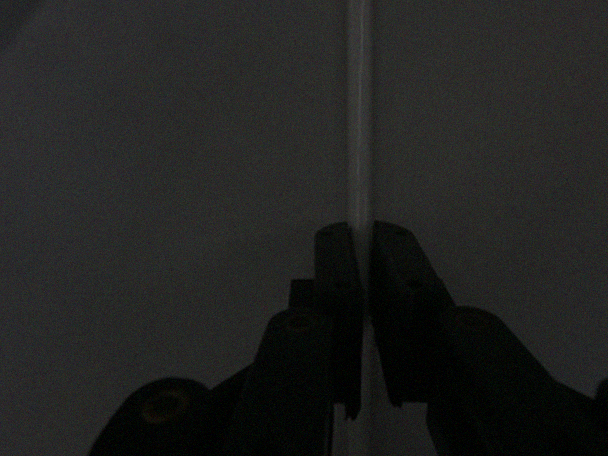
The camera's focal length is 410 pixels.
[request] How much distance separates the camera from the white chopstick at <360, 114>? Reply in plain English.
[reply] The estimated depth of the white chopstick at <360, 114> from the camera is 4.3 inches.
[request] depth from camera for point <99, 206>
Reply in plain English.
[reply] Seen from the camera, point <99, 206> lies at a depth of 4.5 inches.
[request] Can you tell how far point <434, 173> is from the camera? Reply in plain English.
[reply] The camera's distance to point <434, 173> comes out to 4.3 inches.
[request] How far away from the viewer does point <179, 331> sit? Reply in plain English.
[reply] The distance between the lens and point <179, 331> is 4.4 inches.
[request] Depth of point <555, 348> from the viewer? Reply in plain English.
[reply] The camera is separated from point <555, 348> by 4.2 inches.
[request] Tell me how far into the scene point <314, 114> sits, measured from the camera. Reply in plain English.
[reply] Looking through the camera, point <314, 114> is about 4.4 inches away.
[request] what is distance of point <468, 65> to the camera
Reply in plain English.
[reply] Point <468, 65> is at a depth of 4.3 inches.
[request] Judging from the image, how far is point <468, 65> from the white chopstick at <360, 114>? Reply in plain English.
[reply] The segment joining point <468, 65> and the white chopstick at <360, 114> has a length of 1.3 inches.
